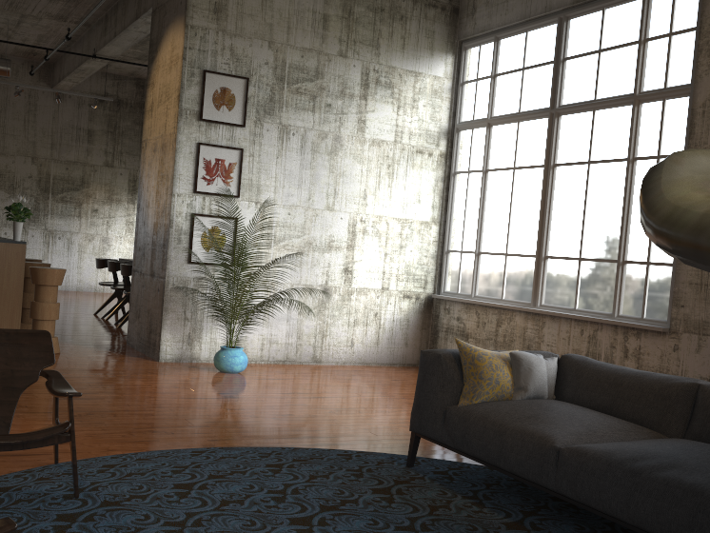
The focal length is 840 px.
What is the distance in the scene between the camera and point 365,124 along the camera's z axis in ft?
35.2

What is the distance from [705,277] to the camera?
7.70 meters

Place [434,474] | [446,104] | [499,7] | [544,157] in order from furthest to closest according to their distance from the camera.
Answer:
1. [446,104]
2. [499,7]
3. [544,157]
4. [434,474]

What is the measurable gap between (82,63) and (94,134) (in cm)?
384

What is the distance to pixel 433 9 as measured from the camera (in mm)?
11119

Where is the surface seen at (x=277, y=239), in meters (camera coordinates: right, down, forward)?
(-0.94, -0.33, 10.20)

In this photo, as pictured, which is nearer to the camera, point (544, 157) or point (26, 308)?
point (544, 157)

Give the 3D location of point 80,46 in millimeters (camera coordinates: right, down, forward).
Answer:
(-5423, -4351, 16536)

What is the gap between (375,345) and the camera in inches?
431

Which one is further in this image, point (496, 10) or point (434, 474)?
point (496, 10)

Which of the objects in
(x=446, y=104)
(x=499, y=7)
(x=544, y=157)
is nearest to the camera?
(x=544, y=157)

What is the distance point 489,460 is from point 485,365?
67 centimetres

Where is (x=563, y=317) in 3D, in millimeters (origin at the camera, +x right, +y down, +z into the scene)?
(2255, 552, 9212)

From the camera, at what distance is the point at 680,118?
816cm

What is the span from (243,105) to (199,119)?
0.57m

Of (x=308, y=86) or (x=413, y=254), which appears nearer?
(x=308, y=86)

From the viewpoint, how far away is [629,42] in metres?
8.78

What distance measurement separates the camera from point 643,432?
4814mm

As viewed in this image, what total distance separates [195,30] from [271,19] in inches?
38.2

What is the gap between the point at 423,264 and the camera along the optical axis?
36.9 feet

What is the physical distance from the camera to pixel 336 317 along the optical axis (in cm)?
1065

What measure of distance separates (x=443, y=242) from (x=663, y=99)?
374 cm

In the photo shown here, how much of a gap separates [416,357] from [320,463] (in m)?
5.78
